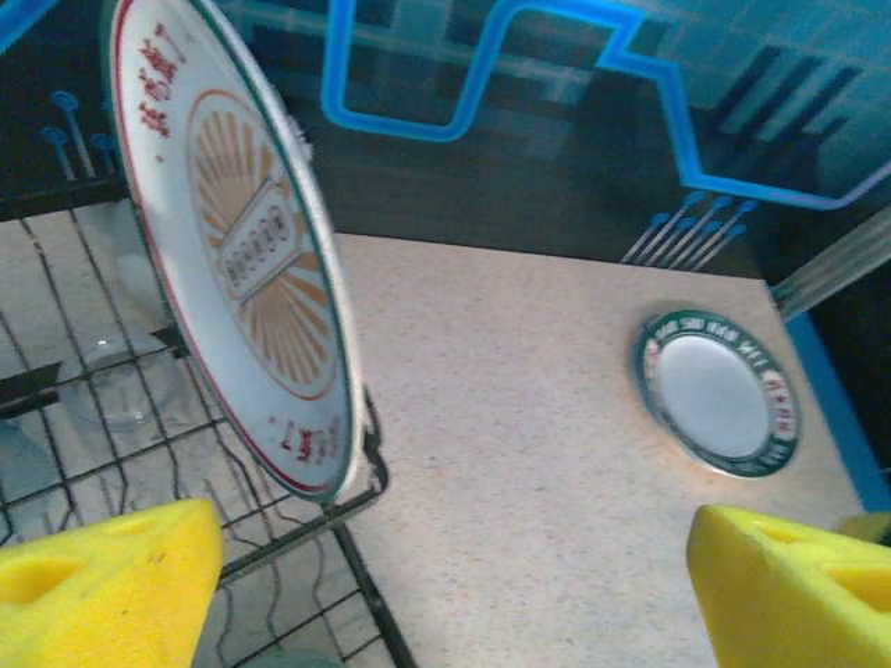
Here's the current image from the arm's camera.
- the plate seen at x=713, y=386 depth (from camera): 0.628 meters
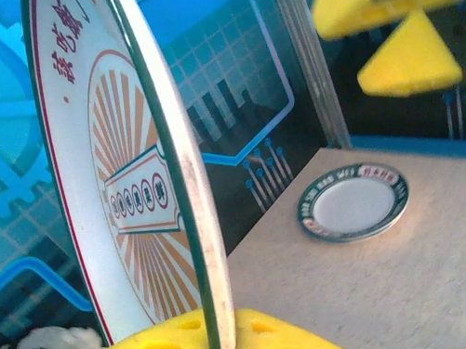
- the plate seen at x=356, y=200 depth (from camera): 0.691 meters
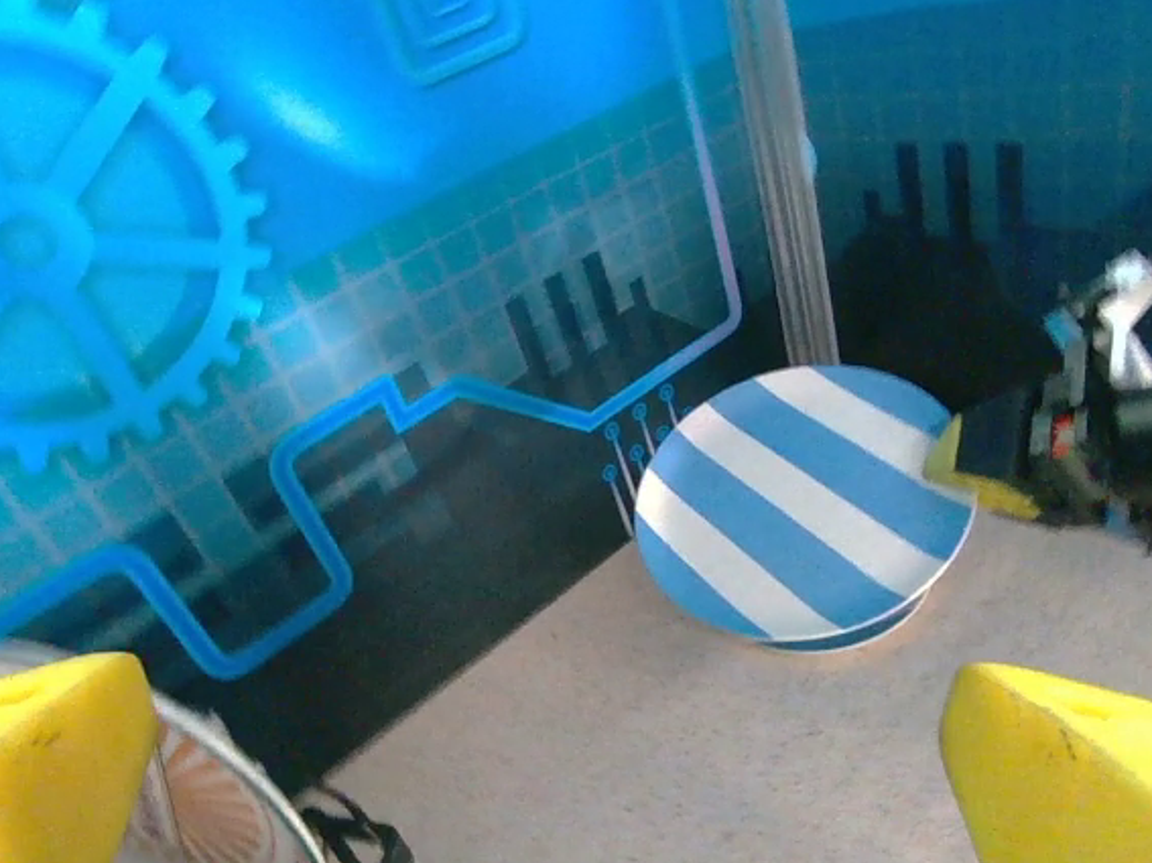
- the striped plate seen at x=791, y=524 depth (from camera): 0.478 meters
